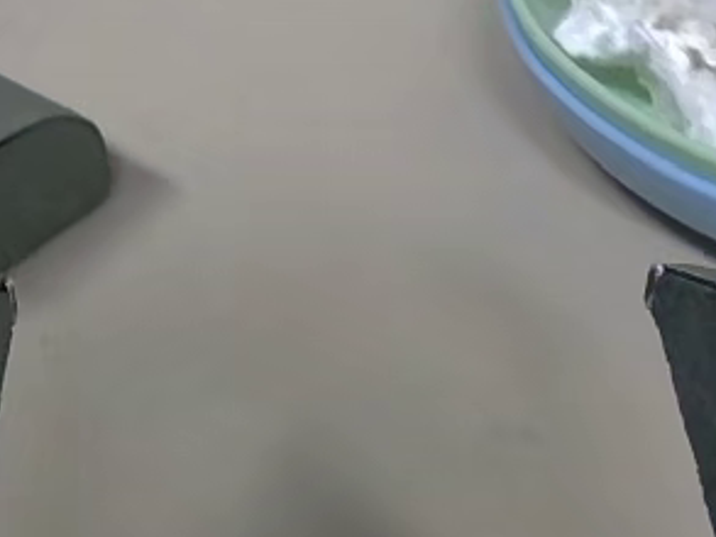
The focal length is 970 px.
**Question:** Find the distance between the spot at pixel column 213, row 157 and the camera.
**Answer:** 21.1 cm

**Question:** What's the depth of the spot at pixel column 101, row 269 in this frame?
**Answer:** 18.4 cm

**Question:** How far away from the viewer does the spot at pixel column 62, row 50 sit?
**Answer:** 24.4 cm

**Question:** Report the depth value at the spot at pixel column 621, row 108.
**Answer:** 18.0 cm

